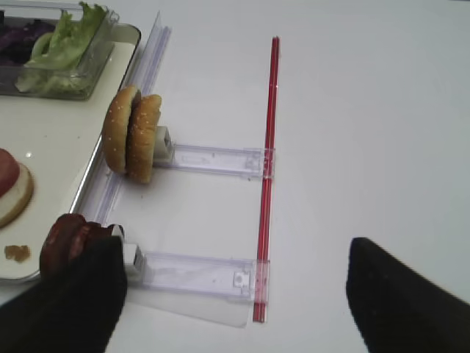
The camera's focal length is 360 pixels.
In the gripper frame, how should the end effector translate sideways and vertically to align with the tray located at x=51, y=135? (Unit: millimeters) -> left by 213 millimeters / down by 48 millimeters
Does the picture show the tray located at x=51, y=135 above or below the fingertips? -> above
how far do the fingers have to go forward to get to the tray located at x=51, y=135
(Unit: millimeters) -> 304 millimeters
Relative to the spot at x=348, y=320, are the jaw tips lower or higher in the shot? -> higher
